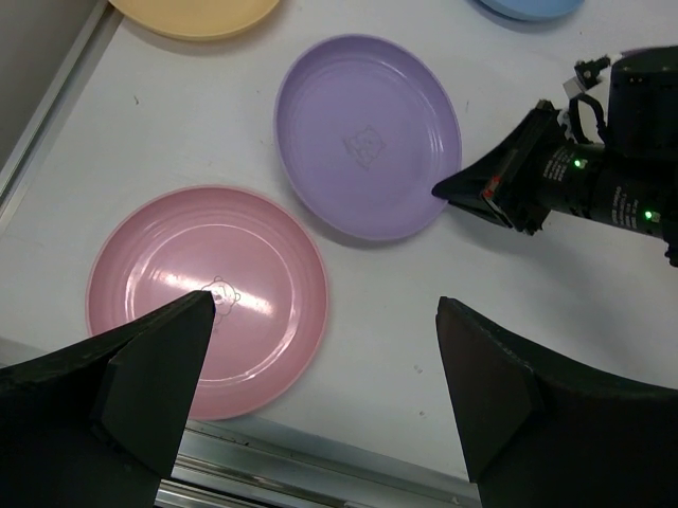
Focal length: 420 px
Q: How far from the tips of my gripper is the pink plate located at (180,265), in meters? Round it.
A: 0.26 meters, roughly.
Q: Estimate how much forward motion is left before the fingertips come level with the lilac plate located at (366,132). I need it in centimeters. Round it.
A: Approx. 29 centimeters.
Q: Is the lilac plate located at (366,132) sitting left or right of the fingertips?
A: Easy: right.
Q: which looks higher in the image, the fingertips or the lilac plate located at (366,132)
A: The lilac plate located at (366,132) is higher in the image.
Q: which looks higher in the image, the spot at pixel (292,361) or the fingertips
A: In the image, the fingertips appear higher than the spot at pixel (292,361).
